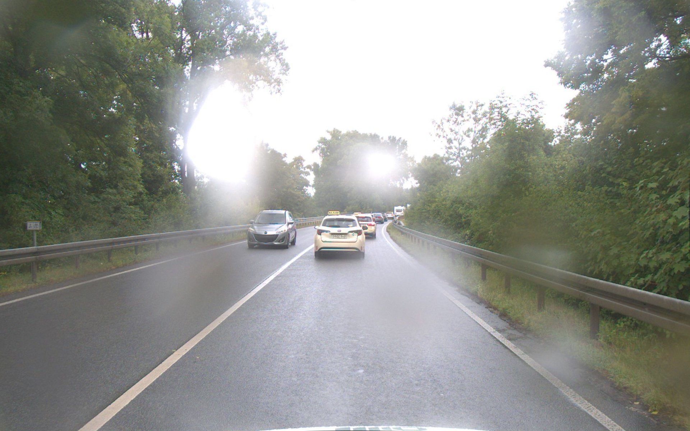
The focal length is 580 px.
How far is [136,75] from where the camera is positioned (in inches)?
789

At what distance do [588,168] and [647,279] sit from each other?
18.0ft

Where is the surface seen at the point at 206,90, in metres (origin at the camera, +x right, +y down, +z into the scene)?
(-11.87, -9.60, 47.92)

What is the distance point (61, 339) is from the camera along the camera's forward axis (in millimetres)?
7137

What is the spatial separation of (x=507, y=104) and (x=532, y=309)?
34.6 feet

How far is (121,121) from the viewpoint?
22.1 metres

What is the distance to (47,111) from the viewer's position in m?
14.3

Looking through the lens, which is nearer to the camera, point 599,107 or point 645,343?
point 645,343

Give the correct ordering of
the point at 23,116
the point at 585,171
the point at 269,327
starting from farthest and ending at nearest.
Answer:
the point at 23,116 > the point at 585,171 > the point at 269,327

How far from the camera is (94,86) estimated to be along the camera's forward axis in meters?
21.0

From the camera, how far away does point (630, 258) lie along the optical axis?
8.01 meters

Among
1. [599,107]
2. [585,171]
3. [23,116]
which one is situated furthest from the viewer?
[23,116]

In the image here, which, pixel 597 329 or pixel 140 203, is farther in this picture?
pixel 140 203

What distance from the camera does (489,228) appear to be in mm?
17572

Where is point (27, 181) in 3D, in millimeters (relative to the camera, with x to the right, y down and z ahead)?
(-9289, -825, 16667)

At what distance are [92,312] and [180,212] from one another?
23.4 meters

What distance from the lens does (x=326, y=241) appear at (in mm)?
19238

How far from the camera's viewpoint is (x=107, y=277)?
44.5ft

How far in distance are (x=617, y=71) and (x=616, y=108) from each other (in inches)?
39.6

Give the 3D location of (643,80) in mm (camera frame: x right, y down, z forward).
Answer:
(5340, -2290, 10591)

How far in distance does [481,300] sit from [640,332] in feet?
9.86

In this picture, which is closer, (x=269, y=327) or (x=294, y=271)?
(x=269, y=327)

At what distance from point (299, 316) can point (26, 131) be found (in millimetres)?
10821
